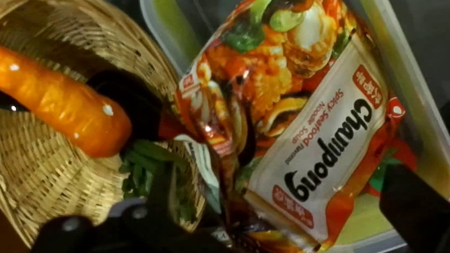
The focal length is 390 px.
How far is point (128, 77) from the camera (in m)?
0.29
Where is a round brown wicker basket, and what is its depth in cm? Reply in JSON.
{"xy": [50, 21], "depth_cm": 25.1}
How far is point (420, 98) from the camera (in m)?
0.23
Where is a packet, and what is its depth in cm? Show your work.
Pixel: (289, 105)
Endpoints: (221, 205), (363, 24)
Apparent size = √((363 − 221)² + (205 − 24)²) = 230 px
Physical size ≈ 13.7 cm
Depth = focal length × physical size ÷ apparent size = 390 × 13.7 ÷ 230 = 23.2 cm
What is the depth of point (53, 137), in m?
0.33
